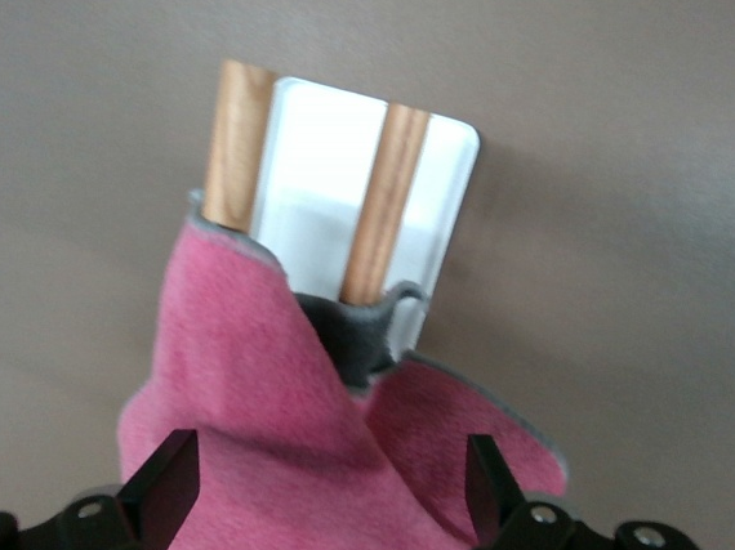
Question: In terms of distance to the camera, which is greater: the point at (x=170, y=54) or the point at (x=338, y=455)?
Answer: point at (x=170, y=54)

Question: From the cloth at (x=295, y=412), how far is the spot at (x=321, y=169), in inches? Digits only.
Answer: 5.9

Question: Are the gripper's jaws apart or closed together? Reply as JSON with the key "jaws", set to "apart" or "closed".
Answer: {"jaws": "apart"}

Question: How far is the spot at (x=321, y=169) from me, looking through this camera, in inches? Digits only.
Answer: 10.4

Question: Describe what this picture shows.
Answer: A pink cloth with grey edging lies over part of a white, round-cornered object and some light wooden pieces on a plain brownish-grey surface, with black gripper jaws at the bottom of the view.

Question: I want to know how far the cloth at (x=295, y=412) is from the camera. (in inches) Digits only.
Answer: 5.9

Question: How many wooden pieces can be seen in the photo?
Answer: There are two wooden pieces.

